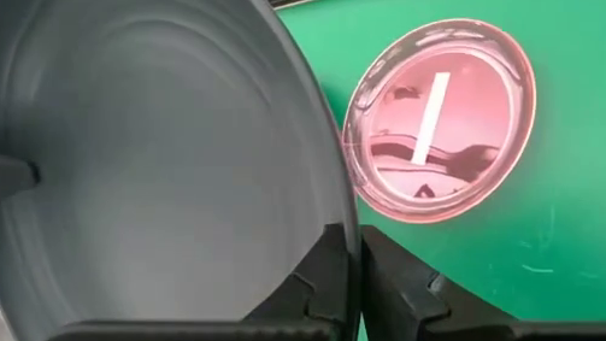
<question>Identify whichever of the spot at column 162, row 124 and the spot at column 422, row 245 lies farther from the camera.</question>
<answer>spot at column 422, row 245</answer>
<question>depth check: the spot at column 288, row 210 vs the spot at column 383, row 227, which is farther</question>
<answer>spot at column 383, row 227</answer>
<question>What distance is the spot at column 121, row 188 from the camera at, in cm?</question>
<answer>15.9</answer>
